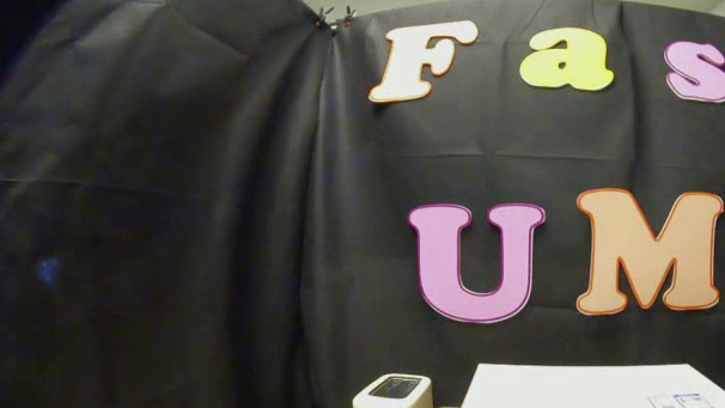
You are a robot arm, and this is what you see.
What's the camera depth reading for the spot at (354,38) (centimeters)? Answer in JSON.

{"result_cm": 105.1}

The spot at (480,55) — depth (centimeters)? Answer in JSON.

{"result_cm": 87.6}

How far is it from the spot at (358,290) over to the spot at (425,84) (centimeters)? Answer in JSON.

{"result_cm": 58.8}

Between the spot at (406,117) and the spot at (552,29), what's the distance (centimeters)? Answer in JSON.

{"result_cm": 45.7}

From the camera, how far is the spot at (425,84) (centimeters)? Answer in JSON.

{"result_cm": 92.2}

Checking: how far is the spot at (358,290) from my camera right now (centimeters)? Answer in JSON.

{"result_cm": 89.1}

The spot at (480,55) and the spot at (300,388): distance (centimeters)? Answer in JSON.

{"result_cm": 103.7}

what is distance of the spot at (406,117) to the camera
In centimeters, please. Answer in JSON.

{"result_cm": 92.0}

